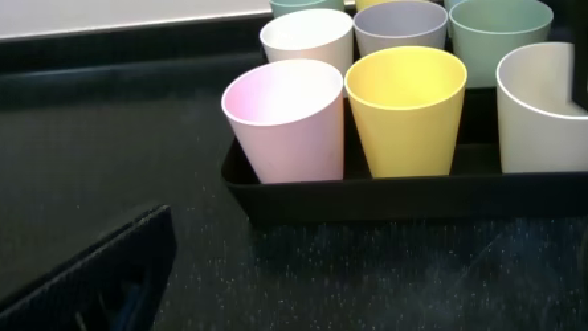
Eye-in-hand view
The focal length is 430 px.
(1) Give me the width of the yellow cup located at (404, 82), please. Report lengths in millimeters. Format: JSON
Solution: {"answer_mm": 65}
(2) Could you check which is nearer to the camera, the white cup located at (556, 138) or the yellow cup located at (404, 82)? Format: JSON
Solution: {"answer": "white cup"}
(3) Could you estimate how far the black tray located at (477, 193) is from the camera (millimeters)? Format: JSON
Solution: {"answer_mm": 266}
